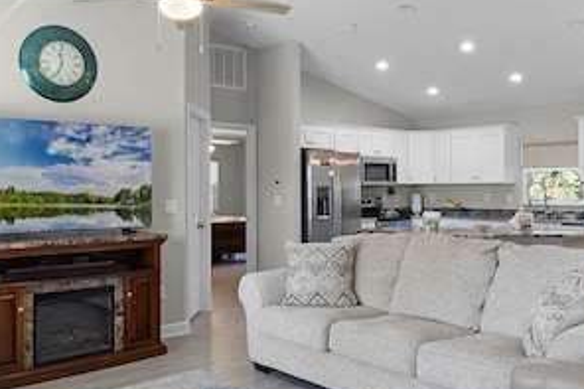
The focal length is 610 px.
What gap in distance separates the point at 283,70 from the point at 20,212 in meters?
3.80

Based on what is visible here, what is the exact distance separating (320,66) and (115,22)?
3509 millimetres

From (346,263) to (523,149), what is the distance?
5137 millimetres

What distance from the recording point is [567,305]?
2.92 meters

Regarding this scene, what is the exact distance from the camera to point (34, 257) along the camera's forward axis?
452 cm

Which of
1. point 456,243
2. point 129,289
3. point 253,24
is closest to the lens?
point 456,243

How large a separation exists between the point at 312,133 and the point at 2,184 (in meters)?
4.46

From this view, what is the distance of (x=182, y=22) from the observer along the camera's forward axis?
142 inches

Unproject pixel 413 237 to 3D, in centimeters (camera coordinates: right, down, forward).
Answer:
(83, 29, 422)

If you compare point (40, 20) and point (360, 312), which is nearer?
point (360, 312)

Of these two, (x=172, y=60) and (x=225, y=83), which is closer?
(x=172, y=60)

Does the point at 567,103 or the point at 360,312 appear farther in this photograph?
the point at 567,103

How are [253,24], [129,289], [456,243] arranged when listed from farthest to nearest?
1. [253,24]
2. [129,289]
3. [456,243]

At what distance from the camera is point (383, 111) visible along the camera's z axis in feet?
30.3

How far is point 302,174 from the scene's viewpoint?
7.35m

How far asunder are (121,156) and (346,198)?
3.66 meters

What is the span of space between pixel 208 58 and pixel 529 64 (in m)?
3.63

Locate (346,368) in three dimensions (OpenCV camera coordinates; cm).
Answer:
(32, 102, 365)

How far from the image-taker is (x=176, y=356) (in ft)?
15.8

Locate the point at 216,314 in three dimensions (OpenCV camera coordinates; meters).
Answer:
(-0.78, 1.23, 6.33)

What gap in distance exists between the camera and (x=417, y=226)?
812cm

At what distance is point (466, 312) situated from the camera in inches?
143

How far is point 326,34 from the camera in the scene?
7.04m
